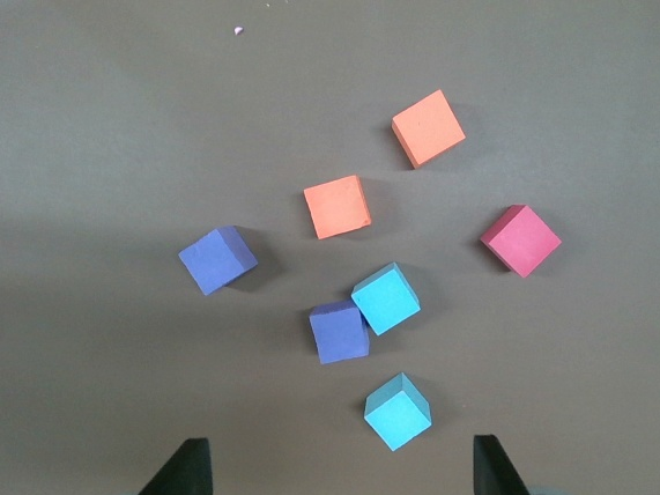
Which direction, right or left, do you sweep the purple block at (220, 257) to get it closer to the gripper, as the camera sees it? right
Would the claim 'the purple block at (220, 257) sits to the left of the light blue block at (397, 409) from the camera's view' be a mistake? no
Sliding the pale purple-pink block at (520, 237) away from the light blue block at (397, 409)? Push it left or right, as the camera sees it? right
